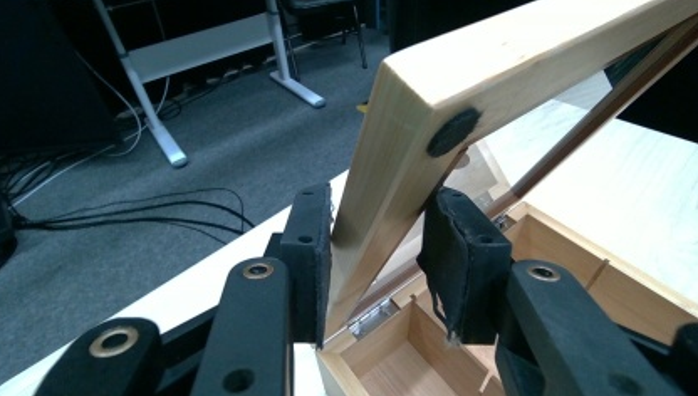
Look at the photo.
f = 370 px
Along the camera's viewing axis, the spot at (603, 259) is 280 millimeters out.
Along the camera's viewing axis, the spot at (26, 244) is 1305 millimeters out.
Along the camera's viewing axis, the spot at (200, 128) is 1835 millimeters out.
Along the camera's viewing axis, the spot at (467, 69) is 61 millimeters out.
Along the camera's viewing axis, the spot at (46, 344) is 1014 millimeters out.
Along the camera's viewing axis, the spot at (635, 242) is 381 millimeters out.
